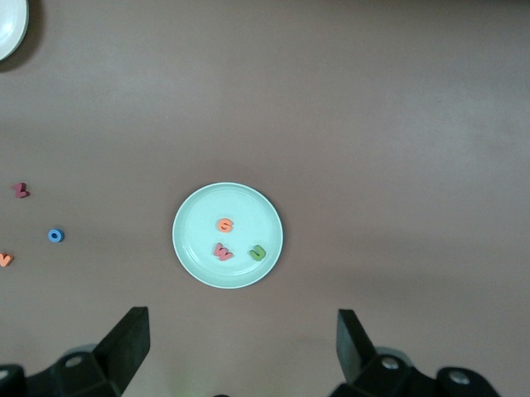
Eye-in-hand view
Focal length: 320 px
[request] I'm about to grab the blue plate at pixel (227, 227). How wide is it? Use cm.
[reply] 20 centimeters.
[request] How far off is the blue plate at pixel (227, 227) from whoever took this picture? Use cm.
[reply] 59 centimeters.
